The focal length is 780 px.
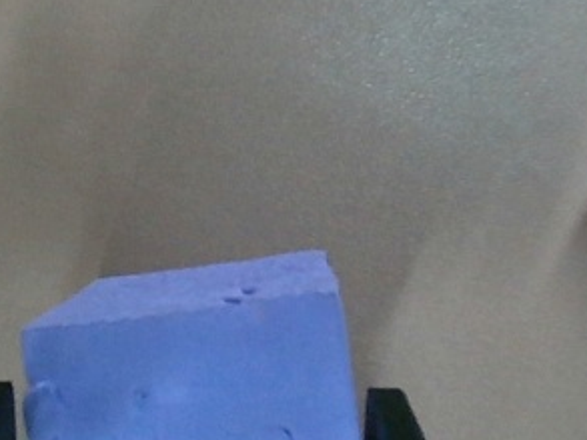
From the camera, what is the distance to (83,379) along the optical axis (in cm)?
14.1

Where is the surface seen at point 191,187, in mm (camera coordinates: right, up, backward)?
(-26, 9, -199)

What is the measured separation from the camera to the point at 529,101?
7.85 inches

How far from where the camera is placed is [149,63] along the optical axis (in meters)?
0.20

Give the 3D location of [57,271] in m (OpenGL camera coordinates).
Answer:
(-0.062, -0.013, -0.200)

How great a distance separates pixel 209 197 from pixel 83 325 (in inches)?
2.58

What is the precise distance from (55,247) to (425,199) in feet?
0.32

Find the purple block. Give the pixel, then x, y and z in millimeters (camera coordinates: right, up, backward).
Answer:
(193, 433), at (-18, -38, -142)

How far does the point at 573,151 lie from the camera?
200 millimetres

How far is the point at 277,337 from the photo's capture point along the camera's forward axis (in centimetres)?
14.2

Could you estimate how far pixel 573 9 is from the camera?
198mm

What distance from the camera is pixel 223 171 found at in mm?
199

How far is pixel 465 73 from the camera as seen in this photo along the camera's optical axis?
0.652ft

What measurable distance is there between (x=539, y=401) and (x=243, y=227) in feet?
0.28

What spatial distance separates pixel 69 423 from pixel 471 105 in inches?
4.83

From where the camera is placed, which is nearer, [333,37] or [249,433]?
[249,433]

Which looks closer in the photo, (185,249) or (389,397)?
(389,397)
